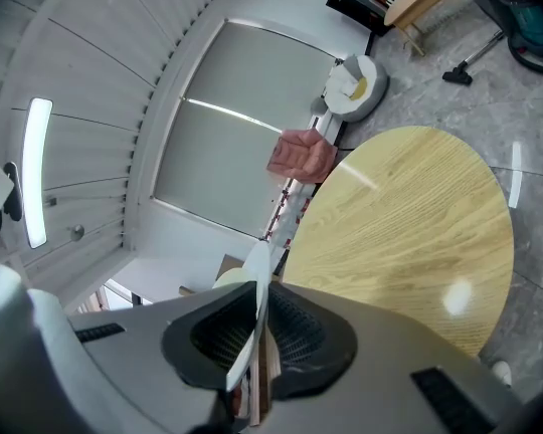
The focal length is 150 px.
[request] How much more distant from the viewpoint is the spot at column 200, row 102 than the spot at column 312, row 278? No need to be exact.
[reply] approximately 1.5m
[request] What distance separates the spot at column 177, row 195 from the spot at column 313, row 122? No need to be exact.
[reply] approximately 2.4m
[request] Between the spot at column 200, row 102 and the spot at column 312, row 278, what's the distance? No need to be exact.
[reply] approximately 2.7m
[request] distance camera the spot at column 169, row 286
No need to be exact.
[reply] approximately 2.6m
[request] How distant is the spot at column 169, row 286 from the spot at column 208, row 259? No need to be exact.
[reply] approximately 1.2m
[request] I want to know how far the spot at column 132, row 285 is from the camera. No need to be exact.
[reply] approximately 2.5m
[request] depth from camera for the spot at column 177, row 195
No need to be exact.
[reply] approximately 2.2m
